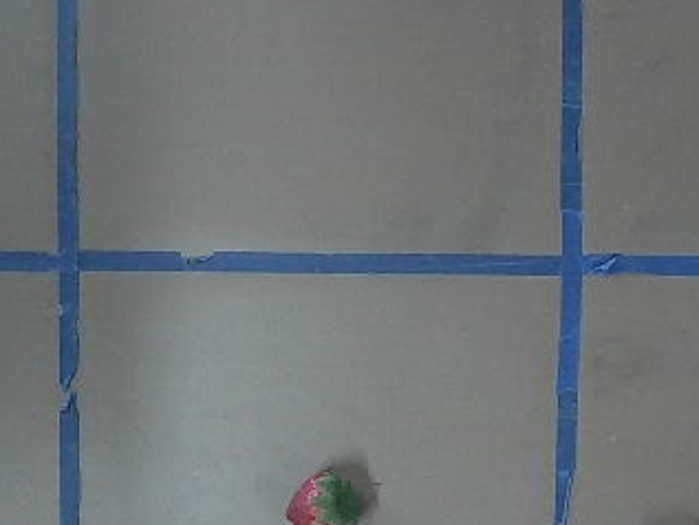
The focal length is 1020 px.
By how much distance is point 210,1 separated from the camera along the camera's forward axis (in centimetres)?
50.8

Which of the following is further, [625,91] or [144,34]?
[144,34]

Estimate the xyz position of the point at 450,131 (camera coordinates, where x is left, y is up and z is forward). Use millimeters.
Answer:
(-49, 63, 493)

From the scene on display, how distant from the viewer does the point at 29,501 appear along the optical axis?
0.523 m

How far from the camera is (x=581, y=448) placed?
1.597 ft

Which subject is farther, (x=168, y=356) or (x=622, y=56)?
(x=168, y=356)

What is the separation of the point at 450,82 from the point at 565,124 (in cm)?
5.8

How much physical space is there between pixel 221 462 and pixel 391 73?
0.206 metres

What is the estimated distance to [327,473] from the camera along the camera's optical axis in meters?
0.497

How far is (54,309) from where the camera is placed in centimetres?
52.0

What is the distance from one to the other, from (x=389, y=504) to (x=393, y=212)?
0.468ft

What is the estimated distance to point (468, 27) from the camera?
1.612 feet

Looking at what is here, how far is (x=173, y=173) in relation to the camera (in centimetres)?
51.2

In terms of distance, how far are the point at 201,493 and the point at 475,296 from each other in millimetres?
165

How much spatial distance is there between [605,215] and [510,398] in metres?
0.100

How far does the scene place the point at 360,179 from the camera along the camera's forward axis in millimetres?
499

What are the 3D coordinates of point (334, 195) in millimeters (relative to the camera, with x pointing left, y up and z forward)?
(7, 32, 501)

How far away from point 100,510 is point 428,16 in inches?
11.36

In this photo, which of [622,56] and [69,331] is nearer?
[622,56]

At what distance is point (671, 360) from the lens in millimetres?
480

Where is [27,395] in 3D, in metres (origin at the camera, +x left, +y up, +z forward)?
(0.155, -0.066, 0.522)
